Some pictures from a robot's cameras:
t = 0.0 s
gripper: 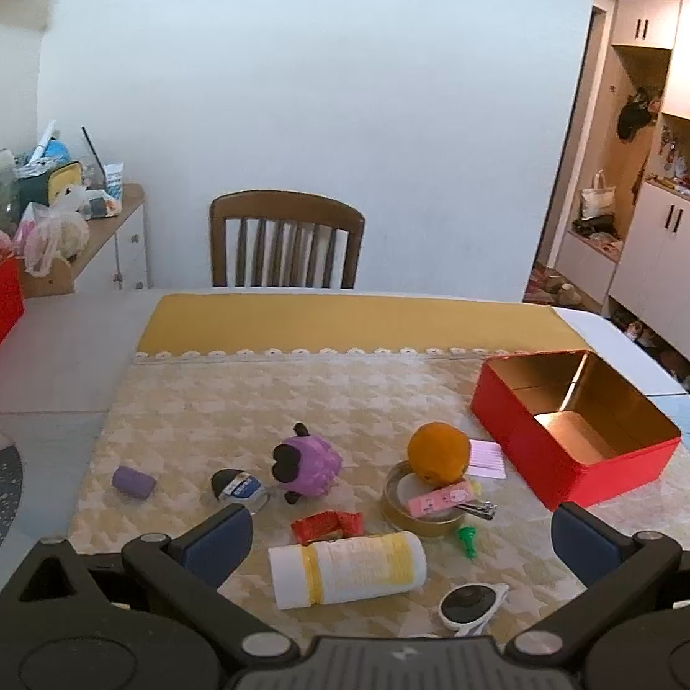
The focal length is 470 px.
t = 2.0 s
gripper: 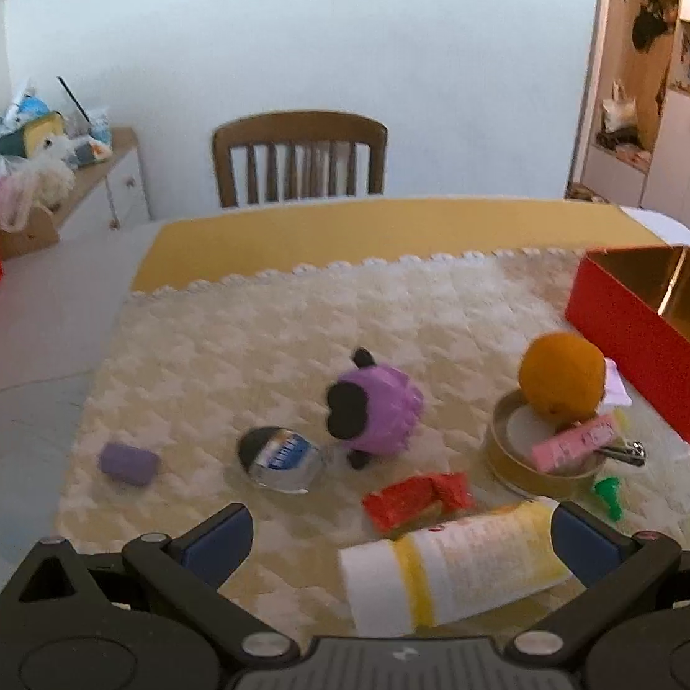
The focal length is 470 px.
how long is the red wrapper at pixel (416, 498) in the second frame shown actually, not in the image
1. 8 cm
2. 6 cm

2

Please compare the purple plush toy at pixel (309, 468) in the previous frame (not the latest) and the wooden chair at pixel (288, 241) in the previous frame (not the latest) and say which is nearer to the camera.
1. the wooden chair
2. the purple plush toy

2

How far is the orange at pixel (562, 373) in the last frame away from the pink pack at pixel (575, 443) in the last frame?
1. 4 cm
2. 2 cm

1

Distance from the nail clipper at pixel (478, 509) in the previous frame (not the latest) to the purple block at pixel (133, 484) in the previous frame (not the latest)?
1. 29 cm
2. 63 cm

1

